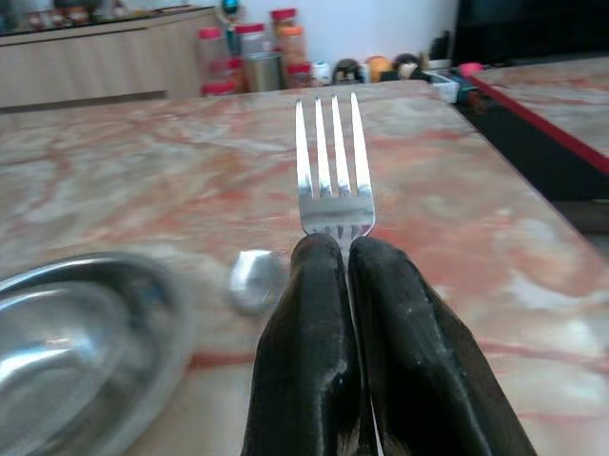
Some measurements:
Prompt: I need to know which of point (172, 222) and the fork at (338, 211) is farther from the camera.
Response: point (172, 222)

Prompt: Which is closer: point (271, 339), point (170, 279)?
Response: point (271, 339)

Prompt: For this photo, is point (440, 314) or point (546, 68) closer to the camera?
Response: point (440, 314)

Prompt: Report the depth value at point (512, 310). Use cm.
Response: 21.7

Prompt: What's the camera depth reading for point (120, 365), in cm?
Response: 17.0

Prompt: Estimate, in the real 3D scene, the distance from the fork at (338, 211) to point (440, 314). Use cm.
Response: 6.3

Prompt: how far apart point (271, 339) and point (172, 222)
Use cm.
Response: 29.9

